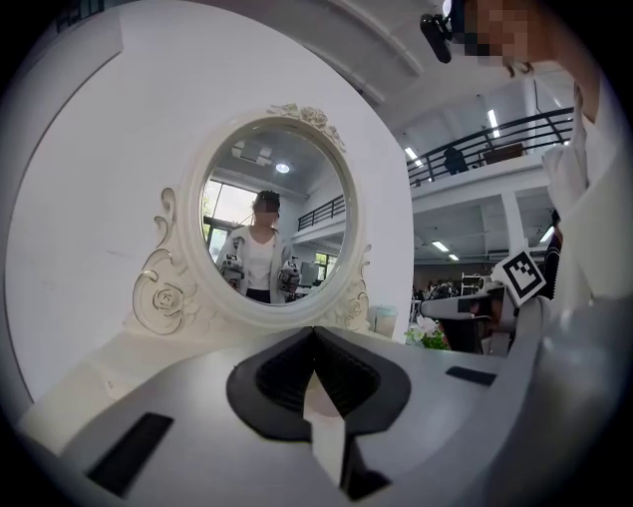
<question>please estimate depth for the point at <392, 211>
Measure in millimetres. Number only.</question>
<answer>702</answer>
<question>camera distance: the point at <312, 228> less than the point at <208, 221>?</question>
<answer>nope</answer>
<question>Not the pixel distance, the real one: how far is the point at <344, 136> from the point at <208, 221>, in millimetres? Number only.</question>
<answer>593</answer>
